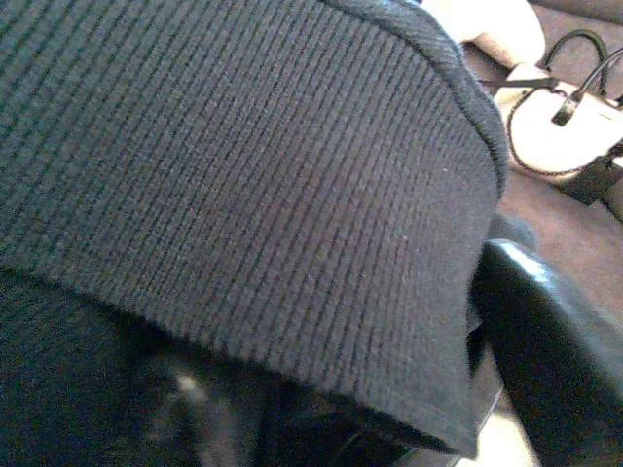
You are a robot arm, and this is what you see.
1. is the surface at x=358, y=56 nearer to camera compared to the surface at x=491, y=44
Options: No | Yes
Yes
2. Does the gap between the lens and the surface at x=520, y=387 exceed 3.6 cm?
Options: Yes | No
Yes
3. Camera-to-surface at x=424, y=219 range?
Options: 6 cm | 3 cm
6 cm
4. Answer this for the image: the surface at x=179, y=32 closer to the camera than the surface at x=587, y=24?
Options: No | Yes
Yes
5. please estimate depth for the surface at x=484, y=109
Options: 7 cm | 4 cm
7 cm
